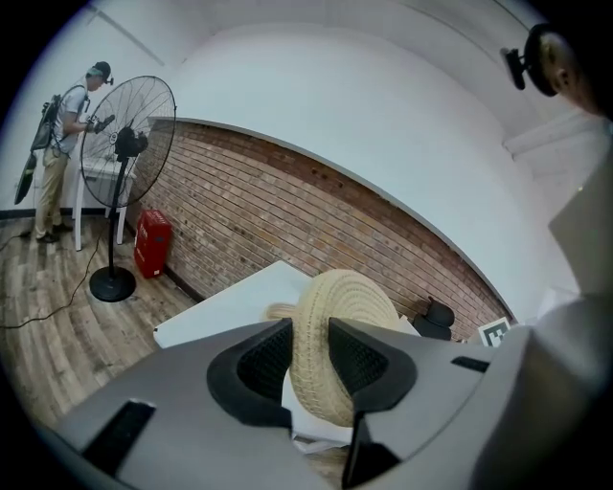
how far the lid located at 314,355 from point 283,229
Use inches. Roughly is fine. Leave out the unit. 35
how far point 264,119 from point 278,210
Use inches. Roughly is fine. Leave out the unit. 25
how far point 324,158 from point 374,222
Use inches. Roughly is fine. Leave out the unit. 20
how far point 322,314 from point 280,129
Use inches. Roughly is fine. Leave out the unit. 40
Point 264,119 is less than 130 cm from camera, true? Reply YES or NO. YES.
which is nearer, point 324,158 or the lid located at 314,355 lid located at 314,355
